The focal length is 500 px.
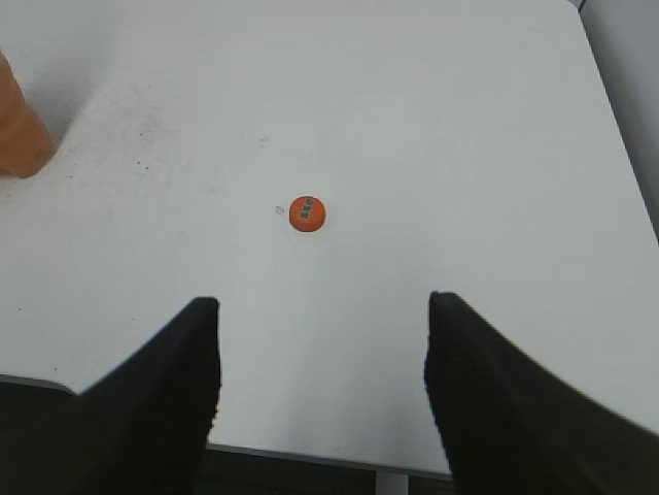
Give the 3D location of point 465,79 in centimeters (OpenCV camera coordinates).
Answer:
(14.1, -15.6, 53.3)

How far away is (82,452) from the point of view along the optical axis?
6.4 centimetres

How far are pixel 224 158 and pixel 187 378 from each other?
37.0 centimetres

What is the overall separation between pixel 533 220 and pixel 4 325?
404mm

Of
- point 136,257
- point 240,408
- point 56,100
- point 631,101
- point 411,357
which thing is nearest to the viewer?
point 240,408

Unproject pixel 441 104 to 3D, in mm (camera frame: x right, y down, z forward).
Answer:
(109, -124, 507)

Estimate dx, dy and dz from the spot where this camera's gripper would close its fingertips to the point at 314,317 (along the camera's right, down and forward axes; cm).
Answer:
(-1.1, 3.7, 23.8)

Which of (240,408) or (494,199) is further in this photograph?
(494,199)

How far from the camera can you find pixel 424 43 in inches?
22.30

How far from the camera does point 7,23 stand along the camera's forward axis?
54.4cm

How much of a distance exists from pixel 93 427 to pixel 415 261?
33.8 cm

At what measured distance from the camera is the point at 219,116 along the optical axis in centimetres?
47.8

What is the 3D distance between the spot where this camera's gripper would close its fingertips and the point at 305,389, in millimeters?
223

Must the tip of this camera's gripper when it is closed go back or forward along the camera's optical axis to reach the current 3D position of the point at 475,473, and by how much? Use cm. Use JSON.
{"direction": "back", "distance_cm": 3.1}

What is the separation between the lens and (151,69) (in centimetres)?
51.2

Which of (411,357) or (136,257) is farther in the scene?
(136,257)

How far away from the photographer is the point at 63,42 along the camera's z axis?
52.9cm

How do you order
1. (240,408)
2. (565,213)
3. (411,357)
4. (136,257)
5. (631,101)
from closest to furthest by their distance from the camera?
(240,408)
(411,357)
(136,257)
(565,213)
(631,101)

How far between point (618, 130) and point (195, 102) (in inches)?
16.20

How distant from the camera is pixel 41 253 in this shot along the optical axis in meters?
0.378

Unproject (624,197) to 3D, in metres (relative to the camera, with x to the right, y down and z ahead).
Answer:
(0.256, -0.027, 0.446)

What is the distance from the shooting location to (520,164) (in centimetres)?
46.3

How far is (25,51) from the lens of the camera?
518 mm

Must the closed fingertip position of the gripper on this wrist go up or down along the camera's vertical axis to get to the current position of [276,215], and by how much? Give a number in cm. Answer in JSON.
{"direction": "up", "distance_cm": 3.7}

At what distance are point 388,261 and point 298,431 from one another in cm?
14.3

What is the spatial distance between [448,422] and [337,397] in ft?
0.763

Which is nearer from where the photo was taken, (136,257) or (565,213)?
(136,257)
